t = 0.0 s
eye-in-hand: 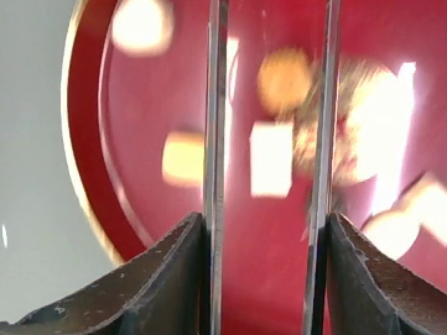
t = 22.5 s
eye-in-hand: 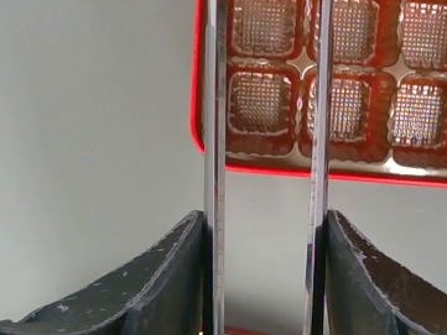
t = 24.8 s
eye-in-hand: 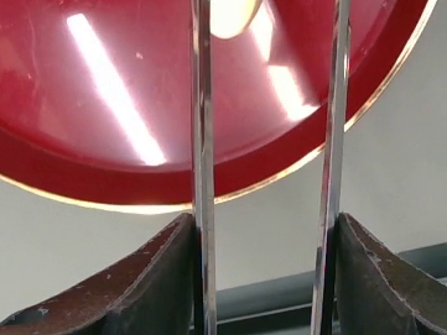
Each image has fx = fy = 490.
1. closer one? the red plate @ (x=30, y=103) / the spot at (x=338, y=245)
spot at (x=338, y=245)
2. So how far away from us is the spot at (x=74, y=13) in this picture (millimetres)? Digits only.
242
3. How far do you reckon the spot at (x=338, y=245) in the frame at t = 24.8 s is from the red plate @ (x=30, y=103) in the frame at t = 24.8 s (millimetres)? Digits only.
200
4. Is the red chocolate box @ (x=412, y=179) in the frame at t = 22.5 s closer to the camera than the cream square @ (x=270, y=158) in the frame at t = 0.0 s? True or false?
True.
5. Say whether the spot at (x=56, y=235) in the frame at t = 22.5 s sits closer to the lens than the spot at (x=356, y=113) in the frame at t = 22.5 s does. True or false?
False.
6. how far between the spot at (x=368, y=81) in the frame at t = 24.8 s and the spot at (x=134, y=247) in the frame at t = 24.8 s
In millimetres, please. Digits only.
179
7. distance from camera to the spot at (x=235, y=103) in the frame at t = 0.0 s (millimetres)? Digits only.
279
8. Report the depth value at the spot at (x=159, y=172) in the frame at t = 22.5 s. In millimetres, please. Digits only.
282
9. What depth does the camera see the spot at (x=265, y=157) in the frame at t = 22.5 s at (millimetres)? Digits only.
217
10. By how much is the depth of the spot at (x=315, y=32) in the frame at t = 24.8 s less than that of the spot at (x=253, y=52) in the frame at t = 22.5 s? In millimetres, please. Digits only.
37
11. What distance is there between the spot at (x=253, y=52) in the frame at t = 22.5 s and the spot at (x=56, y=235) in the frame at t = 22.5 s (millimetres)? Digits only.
157
